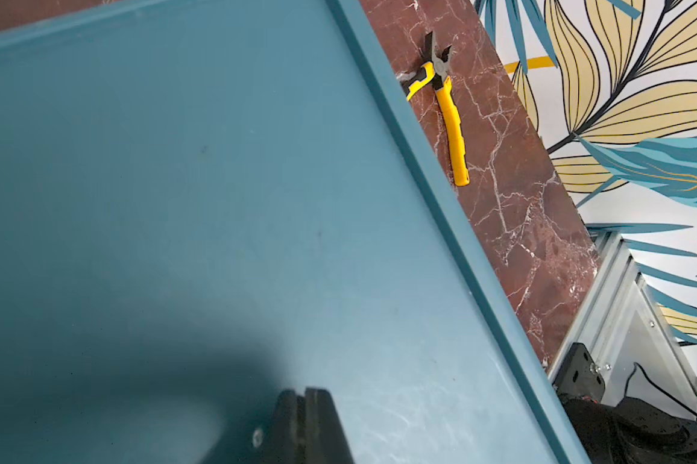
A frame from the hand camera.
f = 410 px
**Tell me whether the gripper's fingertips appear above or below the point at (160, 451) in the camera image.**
above

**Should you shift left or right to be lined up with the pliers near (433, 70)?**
right

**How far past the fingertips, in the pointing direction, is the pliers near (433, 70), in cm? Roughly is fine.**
42

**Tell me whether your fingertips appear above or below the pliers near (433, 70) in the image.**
below

